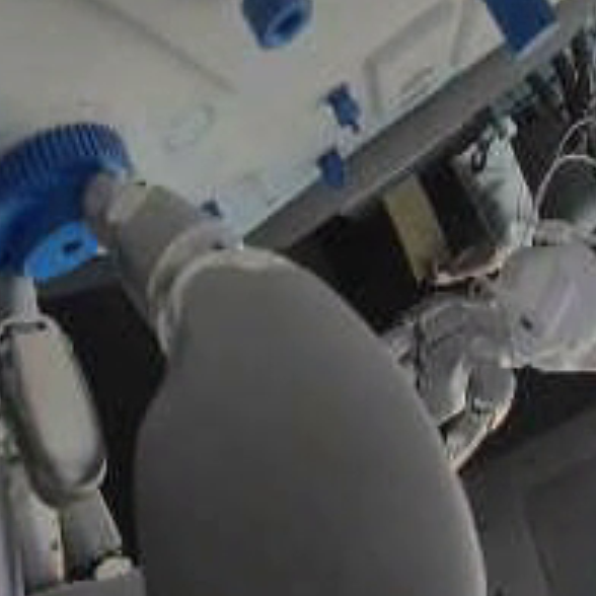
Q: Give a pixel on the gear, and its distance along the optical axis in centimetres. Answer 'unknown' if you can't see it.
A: column 38, row 196, 10.1 centimeters
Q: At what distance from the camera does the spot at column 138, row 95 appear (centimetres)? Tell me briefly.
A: Depth: 11.8 centimeters.
